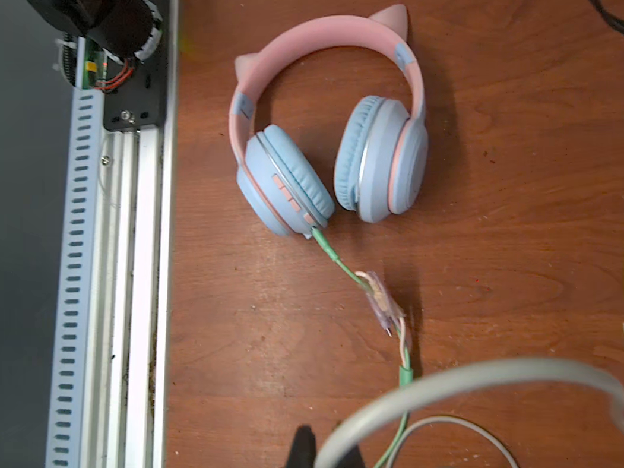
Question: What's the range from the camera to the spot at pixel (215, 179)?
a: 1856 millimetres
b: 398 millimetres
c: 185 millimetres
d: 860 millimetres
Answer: b

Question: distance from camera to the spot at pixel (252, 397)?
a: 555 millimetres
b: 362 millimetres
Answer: b

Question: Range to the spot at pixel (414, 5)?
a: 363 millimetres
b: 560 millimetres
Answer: a

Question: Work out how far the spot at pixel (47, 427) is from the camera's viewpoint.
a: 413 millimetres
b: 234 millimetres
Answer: a

